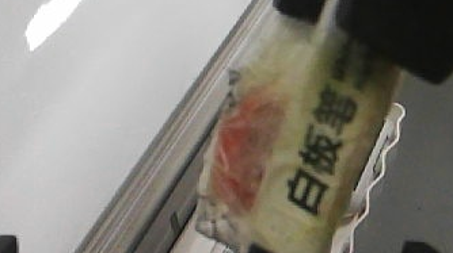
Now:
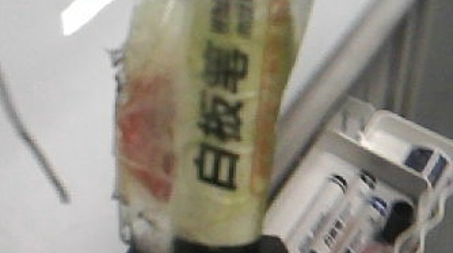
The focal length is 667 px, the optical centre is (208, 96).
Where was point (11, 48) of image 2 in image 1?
out of view
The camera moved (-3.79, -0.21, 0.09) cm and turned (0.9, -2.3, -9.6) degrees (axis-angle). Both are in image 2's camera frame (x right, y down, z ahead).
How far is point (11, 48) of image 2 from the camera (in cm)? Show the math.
Same point in image 1: out of view, so can't triangulate
Depth by eye ~ 23.3 cm
